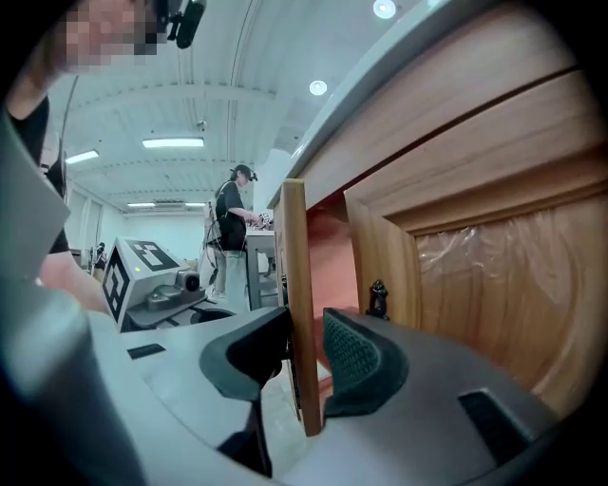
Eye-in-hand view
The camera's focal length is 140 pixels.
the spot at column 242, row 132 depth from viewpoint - 223.1 cm
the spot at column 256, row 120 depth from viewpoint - 201.3 cm
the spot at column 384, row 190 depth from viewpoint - 9.6 cm
